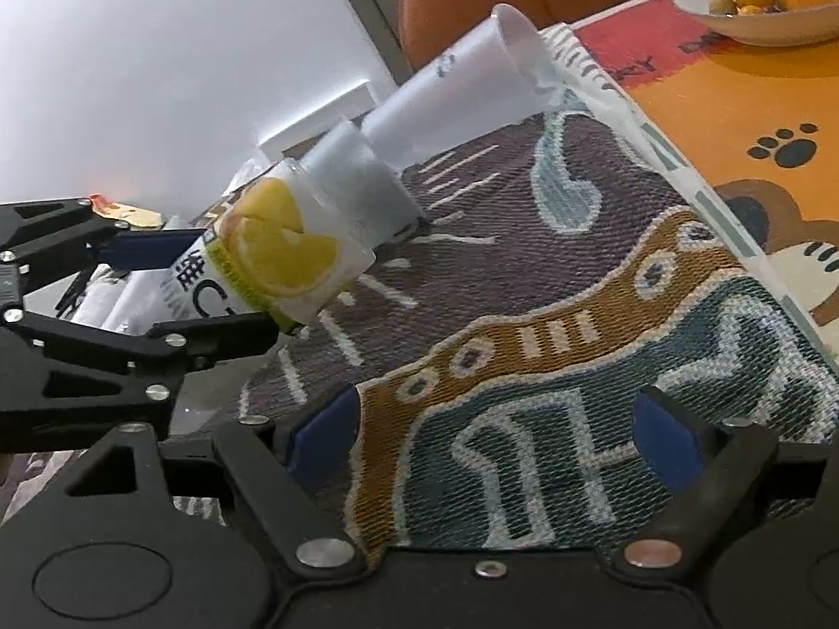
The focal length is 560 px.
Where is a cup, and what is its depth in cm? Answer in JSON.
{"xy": [497, 78], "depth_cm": 36.5}
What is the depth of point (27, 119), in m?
1.585
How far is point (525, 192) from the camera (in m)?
0.322
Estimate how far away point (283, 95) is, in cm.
174.3
